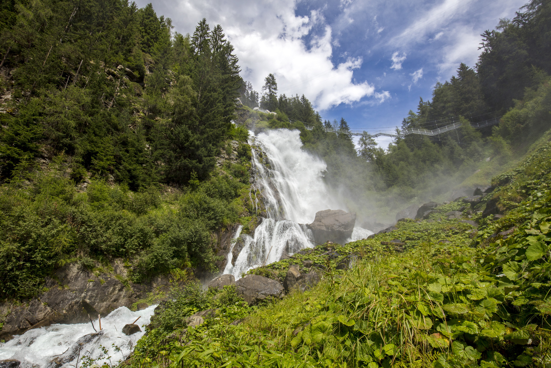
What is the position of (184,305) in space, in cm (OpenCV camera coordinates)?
(-298, 398, 652)

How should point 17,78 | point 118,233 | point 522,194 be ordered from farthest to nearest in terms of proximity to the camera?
point 17,78 > point 118,233 > point 522,194

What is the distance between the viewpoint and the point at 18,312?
21.5 feet

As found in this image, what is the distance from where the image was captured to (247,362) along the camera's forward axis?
5.50 feet

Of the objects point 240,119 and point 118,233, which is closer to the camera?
point 118,233

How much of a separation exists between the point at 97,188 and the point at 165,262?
549 centimetres

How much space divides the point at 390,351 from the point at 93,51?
916 inches

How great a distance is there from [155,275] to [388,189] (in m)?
35.0

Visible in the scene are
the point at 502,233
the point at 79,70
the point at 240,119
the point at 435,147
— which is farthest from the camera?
the point at 240,119

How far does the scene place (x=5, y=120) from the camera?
9609 millimetres

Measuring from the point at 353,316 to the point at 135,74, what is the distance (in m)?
24.8

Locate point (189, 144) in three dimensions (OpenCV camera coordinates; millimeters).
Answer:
(-7126, -3259, 16531)

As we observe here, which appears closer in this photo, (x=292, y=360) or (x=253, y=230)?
(x=292, y=360)

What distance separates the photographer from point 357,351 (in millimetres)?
1859

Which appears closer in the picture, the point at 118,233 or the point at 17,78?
the point at 118,233

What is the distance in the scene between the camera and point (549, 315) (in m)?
1.43

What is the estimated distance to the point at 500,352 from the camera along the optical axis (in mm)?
1541

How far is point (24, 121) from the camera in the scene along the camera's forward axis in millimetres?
9961

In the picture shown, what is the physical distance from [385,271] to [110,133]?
1730 centimetres

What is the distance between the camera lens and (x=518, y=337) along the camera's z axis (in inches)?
53.8

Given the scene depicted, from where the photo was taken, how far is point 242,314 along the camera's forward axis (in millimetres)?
5473

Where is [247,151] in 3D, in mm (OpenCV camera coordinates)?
(-3314, -3852, 23297)

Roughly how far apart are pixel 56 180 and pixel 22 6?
41.8 ft
